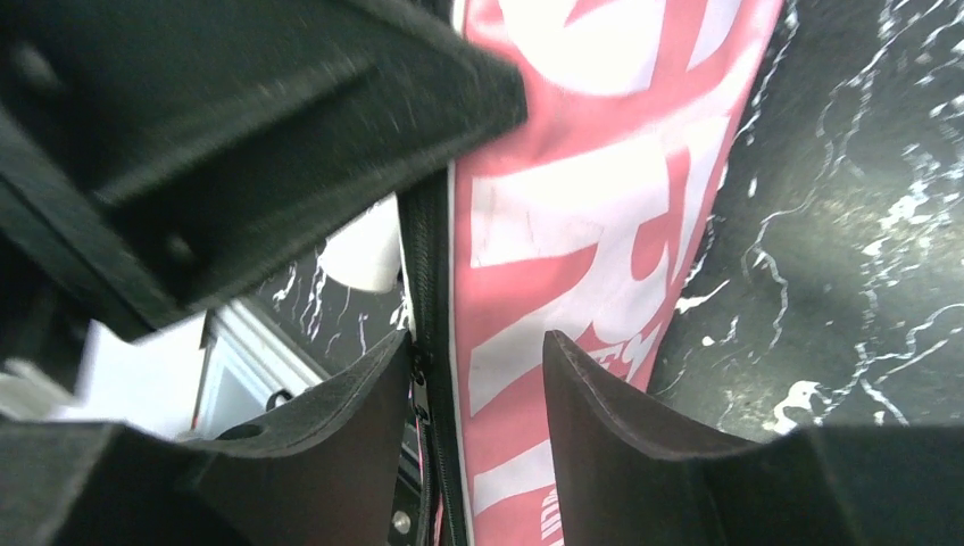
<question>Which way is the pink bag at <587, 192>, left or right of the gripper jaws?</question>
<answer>right</answer>
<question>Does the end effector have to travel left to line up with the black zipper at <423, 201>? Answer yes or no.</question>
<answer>Yes.</answer>
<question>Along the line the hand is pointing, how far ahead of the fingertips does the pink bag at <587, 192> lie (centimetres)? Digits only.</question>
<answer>2.5</answer>
